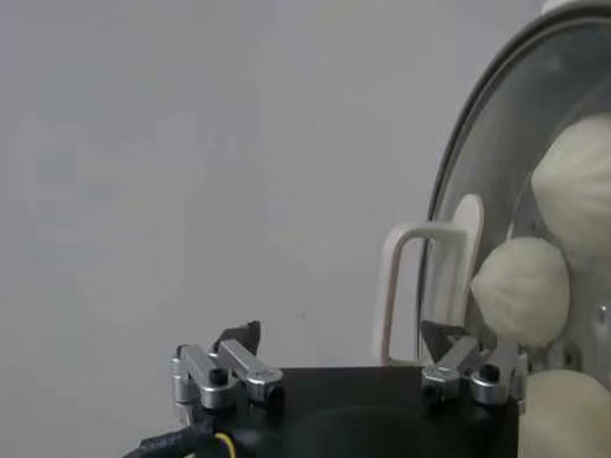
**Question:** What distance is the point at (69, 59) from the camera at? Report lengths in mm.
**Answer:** Around 560 mm.

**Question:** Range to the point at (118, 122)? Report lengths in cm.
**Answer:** Around 56.4 cm.

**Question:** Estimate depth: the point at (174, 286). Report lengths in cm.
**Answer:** Around 57.4 cm.

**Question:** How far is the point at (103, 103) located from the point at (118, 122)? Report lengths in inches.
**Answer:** Around 1.2 in.

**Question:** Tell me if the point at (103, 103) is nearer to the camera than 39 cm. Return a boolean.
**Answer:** False

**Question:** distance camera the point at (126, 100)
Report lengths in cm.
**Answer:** Around 56.2 cm.

